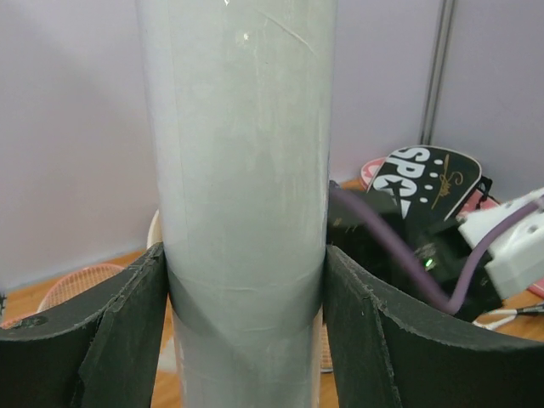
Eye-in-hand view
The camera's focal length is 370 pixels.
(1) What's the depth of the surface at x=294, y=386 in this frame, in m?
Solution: About 0.134 meters.
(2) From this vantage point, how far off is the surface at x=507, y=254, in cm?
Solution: About 28.8 centimeters.
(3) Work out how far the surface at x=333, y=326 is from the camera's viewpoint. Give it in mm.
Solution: About 125 millimeters.
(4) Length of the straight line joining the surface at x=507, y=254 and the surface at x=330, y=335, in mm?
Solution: About 225 millimeters.
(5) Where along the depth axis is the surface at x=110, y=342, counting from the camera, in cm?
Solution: About 7.8 centimeters.
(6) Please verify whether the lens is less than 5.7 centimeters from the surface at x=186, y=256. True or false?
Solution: False.
